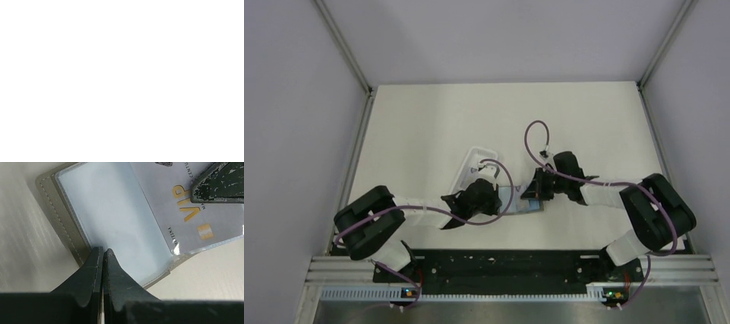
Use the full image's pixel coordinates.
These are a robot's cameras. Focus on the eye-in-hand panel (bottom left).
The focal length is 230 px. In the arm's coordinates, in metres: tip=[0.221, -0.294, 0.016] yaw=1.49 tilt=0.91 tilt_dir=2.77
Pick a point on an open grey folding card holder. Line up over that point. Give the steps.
Open grey folding card holder: pixel (97, 201)
Where the gripper would land: (98, 253)
Gap right in the picture ≈ -0.002 m
Gap up in the picture ≈ 0.035 m
Picture right, in the arm's axes = (cos(yaw), sin(yaw)) = (cos(1.49), sin(1.49)) = (0.081, 0.997)
Picture up, in the arm's axes = (-sin(yaw), cos(yaw)) = (-0.997, 0.081)
Move = gap right × picture right + gap up × picture up = -0.002 × (0.081, 0.997) + 0.035 × (-0.997, 0.081) = (-0.035, 0.001) m
Goal = tip + move = (0.221, -0.294) + (-0.035, 0.001) = (0.186, -0.293) m
Distance to move = √((-0.035)² + 0.001²) = 0.035 m
Lined up before the move (within 0.02 m)? 0.035 ≥ 0.02, so no
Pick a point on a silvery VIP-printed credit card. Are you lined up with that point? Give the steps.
Silvery VIP-printed credit card: pixel (167, 181)
Where the gripper would land: (98, 253)
Gap right in the picture ≈ 0.043 m
Gap up in the picture ≈ 0.049 m
Picture right, in the arm's axes = (cos(yaw), sin(yaw)) = (cos(1.49), sin(1.49)) = (0.081, 0.997)
Picture up, in the arm's axes = (-sin(yaw), cos(yaw)) = (-0.997, 0.081)
Move = gap right × picture right + gap up × picture up = 0.043 × (0.081, 0.997) + 0.049 × (-0.997, 0.081) = (-0.045, 0.047) m
Goal = tip + move = (0.221, -0.294) + (-0.045, 0.047) = (0.176, -0.247) m
Distance to move = √((-0.045)² + 0.047²) = 0.065 m
Lined up (within 0.02 m)? 0.065 ≥ 0.02, so no
